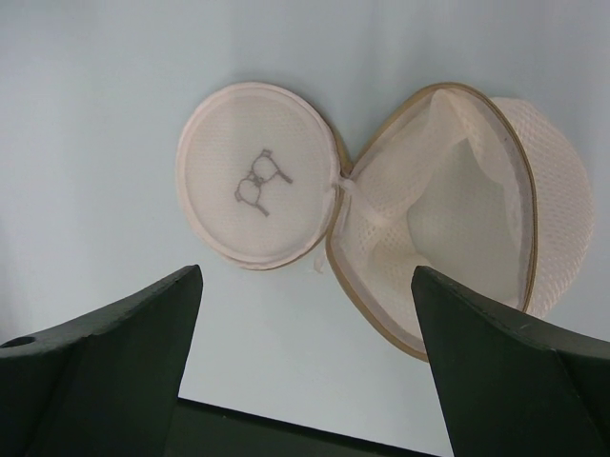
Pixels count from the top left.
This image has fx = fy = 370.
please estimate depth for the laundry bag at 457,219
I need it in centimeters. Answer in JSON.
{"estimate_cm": 27.9}
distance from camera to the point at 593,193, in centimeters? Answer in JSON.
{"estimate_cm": 25.3}
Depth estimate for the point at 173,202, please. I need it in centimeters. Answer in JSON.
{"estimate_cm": 36.7}
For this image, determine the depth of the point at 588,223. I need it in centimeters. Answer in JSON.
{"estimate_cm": 22.8}
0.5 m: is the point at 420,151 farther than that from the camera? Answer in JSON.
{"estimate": false}
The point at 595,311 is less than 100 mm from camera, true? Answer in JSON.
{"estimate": false}
